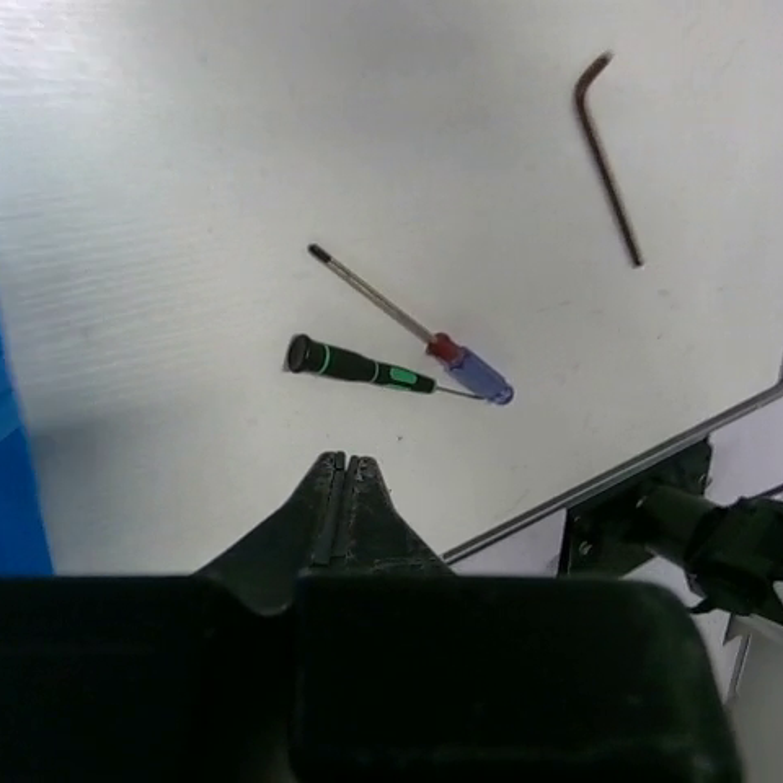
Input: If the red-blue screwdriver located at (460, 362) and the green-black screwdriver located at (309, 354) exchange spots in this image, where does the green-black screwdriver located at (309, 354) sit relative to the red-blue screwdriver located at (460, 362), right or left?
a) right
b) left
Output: a
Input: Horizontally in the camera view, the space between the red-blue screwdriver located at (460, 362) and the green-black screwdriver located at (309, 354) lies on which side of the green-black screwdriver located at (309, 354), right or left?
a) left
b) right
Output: b
